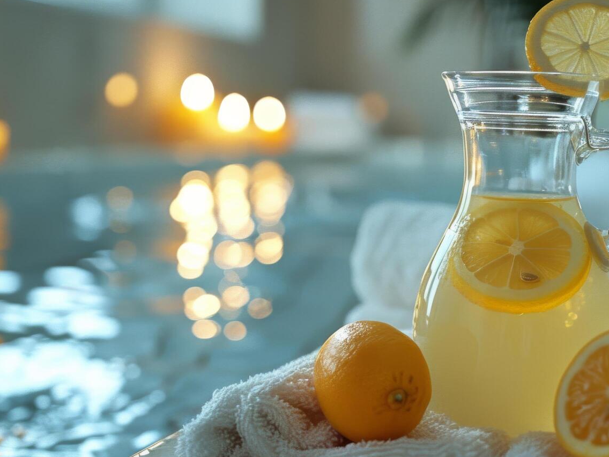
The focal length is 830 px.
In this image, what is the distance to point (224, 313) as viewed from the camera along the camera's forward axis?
106 cm

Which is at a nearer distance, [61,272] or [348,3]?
[61,272]

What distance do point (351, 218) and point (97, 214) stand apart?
0.62m

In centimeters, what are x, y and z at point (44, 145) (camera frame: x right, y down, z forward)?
(-99, -32, 327)

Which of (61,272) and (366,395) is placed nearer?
(366,395)

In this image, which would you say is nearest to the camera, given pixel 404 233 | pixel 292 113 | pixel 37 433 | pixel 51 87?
pixel 37 433

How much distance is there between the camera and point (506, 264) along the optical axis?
0.47 meters

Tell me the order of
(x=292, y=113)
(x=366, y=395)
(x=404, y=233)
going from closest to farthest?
(x=366, y=395), (x=404, y=233), (x=292, y=113)

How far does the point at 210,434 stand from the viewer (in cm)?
45

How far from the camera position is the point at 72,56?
3.35 metres

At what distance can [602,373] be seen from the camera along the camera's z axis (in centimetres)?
41

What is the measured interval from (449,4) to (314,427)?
13.2ft

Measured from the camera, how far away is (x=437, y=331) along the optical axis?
0.49 m

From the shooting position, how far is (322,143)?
4.54m

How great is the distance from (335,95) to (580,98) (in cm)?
510

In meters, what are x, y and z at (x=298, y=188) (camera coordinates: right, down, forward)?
(-0.02, -0.13, 2.63)

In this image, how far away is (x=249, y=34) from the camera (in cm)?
498

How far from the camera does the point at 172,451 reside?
508mm

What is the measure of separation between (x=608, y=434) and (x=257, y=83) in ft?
15.8

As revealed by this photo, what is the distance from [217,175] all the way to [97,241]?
4.17ft

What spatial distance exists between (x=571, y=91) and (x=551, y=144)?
39 millimetres

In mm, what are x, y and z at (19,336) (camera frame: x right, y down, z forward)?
(-307, 116, 921)

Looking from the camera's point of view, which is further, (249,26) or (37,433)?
(249,26)
